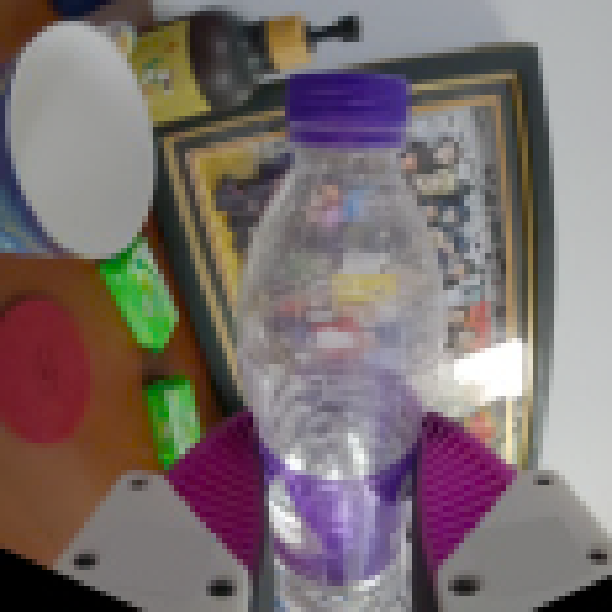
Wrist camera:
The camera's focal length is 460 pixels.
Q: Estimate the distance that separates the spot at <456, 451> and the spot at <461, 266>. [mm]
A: The spot at <456, 451> and the spot at <461, 266> are 317 mm apart.
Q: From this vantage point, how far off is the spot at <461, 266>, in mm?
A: From the viewpoint of this photo, the spot at <461, 266> is 407 mm away.
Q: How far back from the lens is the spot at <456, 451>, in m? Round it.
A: The spot at <456, 451> has a depth from the camera of 0.12 m.
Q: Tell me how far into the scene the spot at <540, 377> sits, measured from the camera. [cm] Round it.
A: Measured from the camera, the spot at <540, 377> is 45 cm away.
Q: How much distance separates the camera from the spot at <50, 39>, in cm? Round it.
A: The spot at <50, 39> is at a depth of 13 cm.
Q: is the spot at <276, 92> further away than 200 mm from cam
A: Yep
